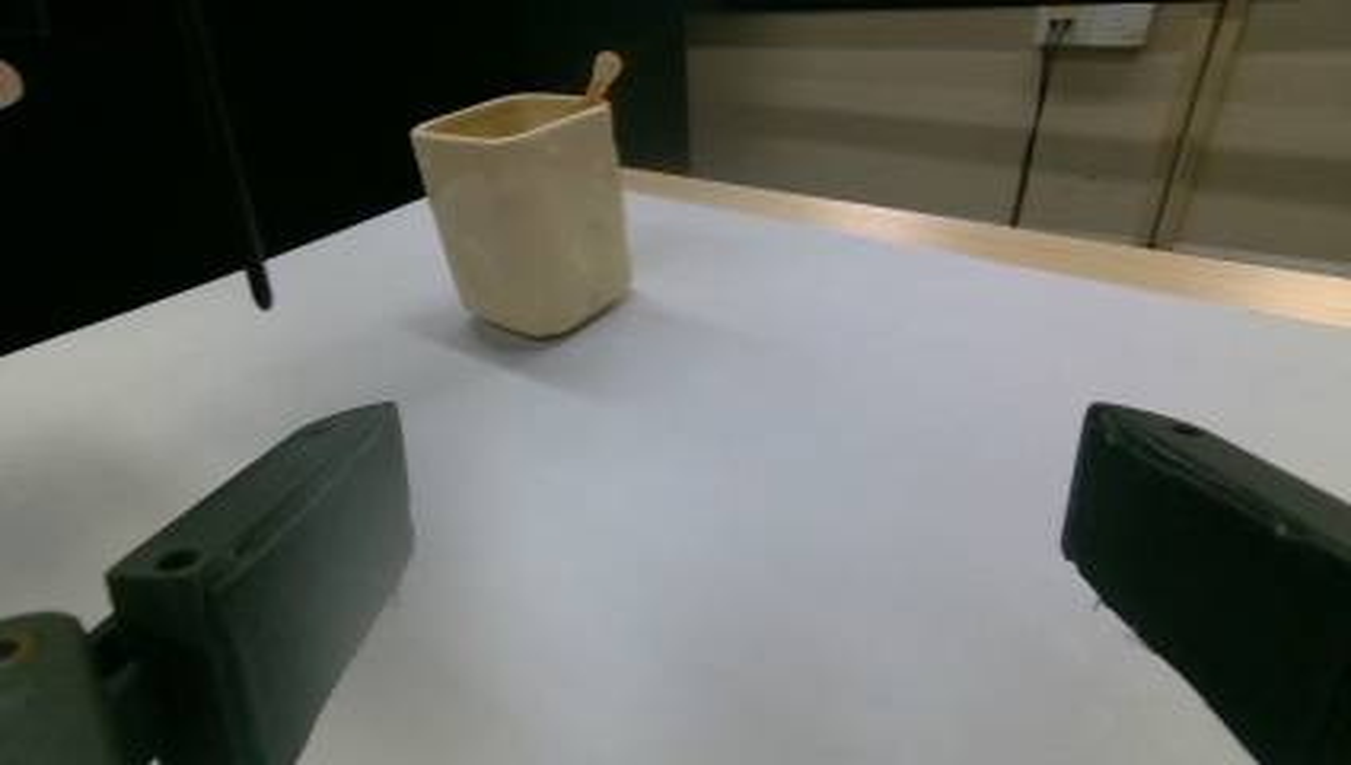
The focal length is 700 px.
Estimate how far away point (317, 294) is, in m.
0.466
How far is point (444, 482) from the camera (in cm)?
28.9
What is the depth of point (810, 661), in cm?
20.4
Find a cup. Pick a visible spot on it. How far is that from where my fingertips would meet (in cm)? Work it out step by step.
Where the fingertips would meet: pixel (729, 422), depth ≈ 11.2 cm
Cup: pixel (517, 157), depth ≈ 31.8 cm
Forward = object depth − fingertip depth = 31.8 − 11.2 = 20.6 cm
Right of the fingertips ≈ -8.1 cm
Down from the fingertips ≈ -10.9 cm
Total distance = √(forward² + right² + down²) = √(20.6² + (-8.1)² + (-10.9)²) = 24.7 cm
